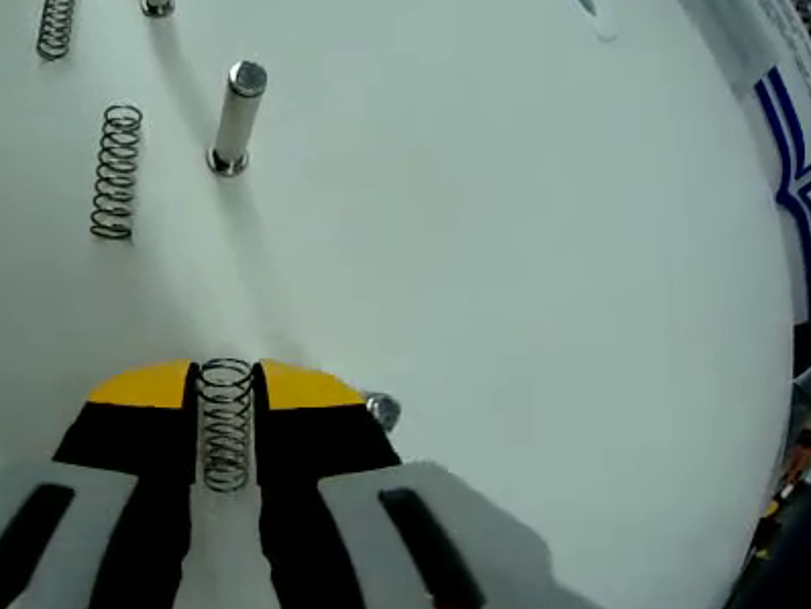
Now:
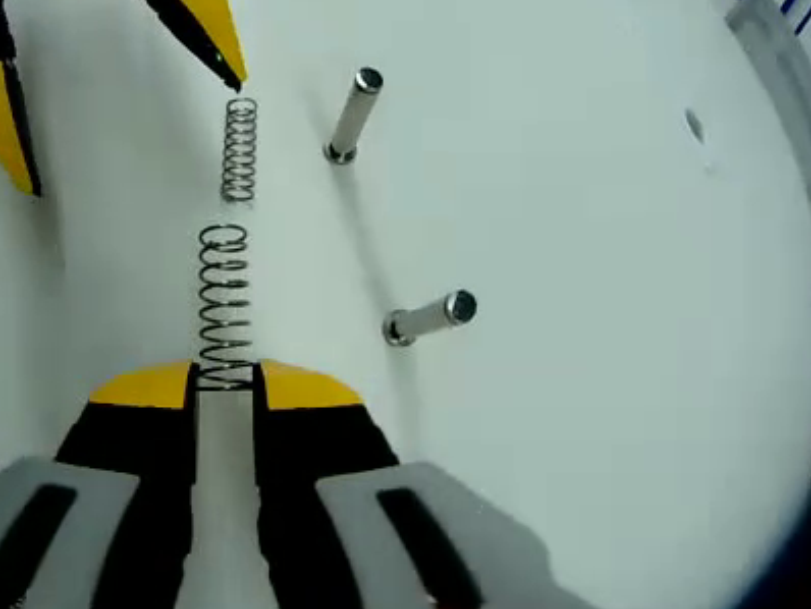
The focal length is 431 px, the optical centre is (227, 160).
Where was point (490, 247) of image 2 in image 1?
[337, 87]
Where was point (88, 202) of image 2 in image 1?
out of view
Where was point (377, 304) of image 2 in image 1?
[208, 141]
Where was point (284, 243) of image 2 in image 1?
[108, 92]
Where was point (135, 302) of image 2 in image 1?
out of view
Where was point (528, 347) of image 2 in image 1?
[402, 187]
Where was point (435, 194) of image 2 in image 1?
[269, 40]
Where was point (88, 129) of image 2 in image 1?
out of view
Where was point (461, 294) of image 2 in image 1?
[255, 71]
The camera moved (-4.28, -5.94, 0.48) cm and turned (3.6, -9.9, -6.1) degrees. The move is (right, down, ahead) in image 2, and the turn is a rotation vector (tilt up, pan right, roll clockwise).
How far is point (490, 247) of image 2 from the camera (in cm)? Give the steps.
Same point in image 1: (337, 87)
Lens distortion: too large to triangulate
Depth: about 18.6 cm
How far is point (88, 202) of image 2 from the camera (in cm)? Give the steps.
Same point in image 1: out of view, so can't triangulate
Depth: about 19.9 cm
